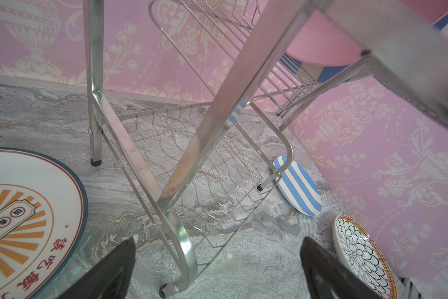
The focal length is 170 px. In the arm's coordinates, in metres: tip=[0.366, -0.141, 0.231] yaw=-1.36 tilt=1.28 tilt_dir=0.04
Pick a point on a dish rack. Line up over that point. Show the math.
Dish rack: pixel (208, 126)
Where the gripper would land: (141, 294)
Gap right in the image ≈ -0.027 m, ignoring height (the point only appears right of the landing spot because of the viewpoint)
Gap up in the image ≈ 0.043 m
Image right, in the arm's axes = (cos(yaw), sin(yaw)) = (cos(-1.36), sin(-1.36)) = (0.209, -0.978)
Image up, in the arm's axes = (-sin(yaw), cos(yaw)) = (0.978, 0.209)
Move = gap right × image right + gap up × image up = -0.027 × (0.209, -0.978) + 0.043 × (0.978, 0.209) = (0.036, 0.035) m
Target = tip + move = (0.366, -0.141) + (0.036, 0.035) = (0.402, -0.106) m
Distance to move = √(0.036² + 0.035²) = 0.050 m
Lined up to begin with (within 0.02 m)? 0.050 ≥ 0.02, so no
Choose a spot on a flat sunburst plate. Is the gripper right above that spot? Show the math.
Flat sunburst plate: pixel (16, 224)
Where the gripper would land: (141, 294)
Gap right in the image ≈ -0.167 m
Gap up in the image ≈ 0.056 m
Image right, in the arm's axes = (cos(yaw), sin(yaw)) = (cos(-1.36), sin(-1.36)) = (0.209, -0.978)
Image up, in the arm's axes = (-sin(yaw), cos(yaw)) = (0.978, 0.209)
Move = gap right × image right + gap up × image up = -0.167 × (0.209, -0.978) + 0.056 × (0.978, 0.209) = (0.020, 0.175) m
Target = tip + move = (0.366, -0.141) + (0.020, 0.175) = (0.386, 0.034) m
Distance to move = √(0.020² + 0.175²) = 0.176 m
Lined up (within 0.02 m)? 0.176 ≥ 0.02, so no
